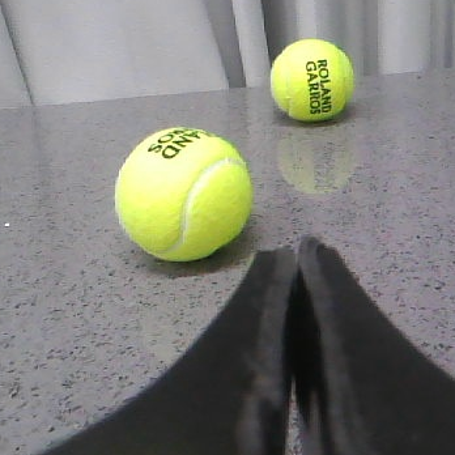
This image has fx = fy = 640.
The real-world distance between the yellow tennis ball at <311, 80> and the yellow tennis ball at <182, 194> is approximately 21.8 cm.
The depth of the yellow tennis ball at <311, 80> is 49.7 cm.
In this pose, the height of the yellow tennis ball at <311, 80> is 6.2 cm.
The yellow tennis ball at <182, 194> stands 6.5 cm high.
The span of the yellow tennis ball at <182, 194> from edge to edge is 6.7 cm.
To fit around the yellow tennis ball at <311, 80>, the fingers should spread 6.6 cm.
